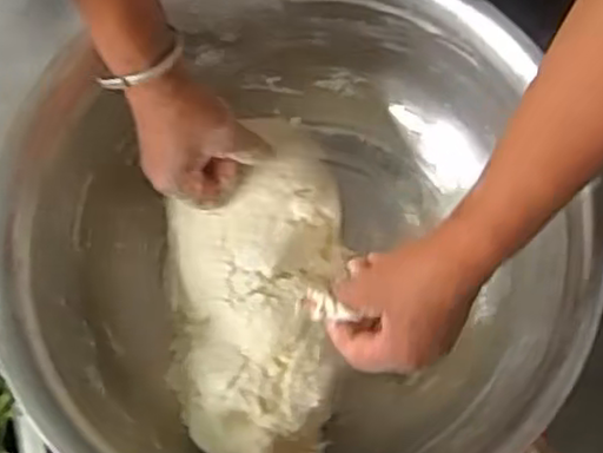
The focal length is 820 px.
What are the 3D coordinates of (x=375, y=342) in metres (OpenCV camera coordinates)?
(0.045, 0.072, 0.502)

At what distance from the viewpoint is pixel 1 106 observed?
1.399m

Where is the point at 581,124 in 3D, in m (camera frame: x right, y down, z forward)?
(0.136, -0.050, 0.393)

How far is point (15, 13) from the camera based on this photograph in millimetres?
1449

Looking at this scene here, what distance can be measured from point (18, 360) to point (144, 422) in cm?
10.3

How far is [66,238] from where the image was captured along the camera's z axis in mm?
611

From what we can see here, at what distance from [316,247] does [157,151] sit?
0.140m

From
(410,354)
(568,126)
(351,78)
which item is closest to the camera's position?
(568,126)

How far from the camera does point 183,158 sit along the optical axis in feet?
1.826

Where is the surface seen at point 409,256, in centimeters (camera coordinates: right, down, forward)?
(6.3, 1.8, 47.5)

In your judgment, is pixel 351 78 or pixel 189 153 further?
pixel 351 78

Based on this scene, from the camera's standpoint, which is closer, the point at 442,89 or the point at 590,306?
the point at 590,306

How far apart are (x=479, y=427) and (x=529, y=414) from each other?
0.058 metres

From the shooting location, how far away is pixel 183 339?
0.659 m

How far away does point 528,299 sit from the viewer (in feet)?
1.894

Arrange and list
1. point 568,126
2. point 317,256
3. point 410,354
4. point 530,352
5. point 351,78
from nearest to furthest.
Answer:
point 568,126 → point 410,354 → point 530,352 → point 317,256 → point 351,78

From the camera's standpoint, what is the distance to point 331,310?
0.500 m

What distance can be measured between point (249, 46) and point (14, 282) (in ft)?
0.830

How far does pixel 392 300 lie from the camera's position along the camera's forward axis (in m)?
0.475

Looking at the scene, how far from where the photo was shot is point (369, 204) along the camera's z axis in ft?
2.237

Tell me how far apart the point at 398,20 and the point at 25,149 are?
0.282 meters

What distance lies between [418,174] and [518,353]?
185 millimetres

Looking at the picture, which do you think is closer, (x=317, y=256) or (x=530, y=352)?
(x=530, y=352)
